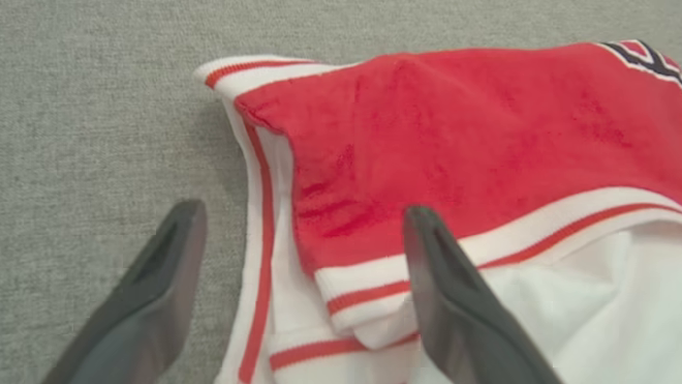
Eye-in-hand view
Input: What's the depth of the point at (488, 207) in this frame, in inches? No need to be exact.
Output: About 6in from the camera.
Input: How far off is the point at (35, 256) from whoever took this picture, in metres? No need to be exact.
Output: It's about 0.12m away.
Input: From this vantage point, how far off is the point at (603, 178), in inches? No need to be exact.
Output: Close to 6in.
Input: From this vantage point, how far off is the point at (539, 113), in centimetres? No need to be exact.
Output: The depth is 18cm.
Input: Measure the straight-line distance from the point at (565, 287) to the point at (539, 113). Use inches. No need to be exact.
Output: About 3in, straight-line.
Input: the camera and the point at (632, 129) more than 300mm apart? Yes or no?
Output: no
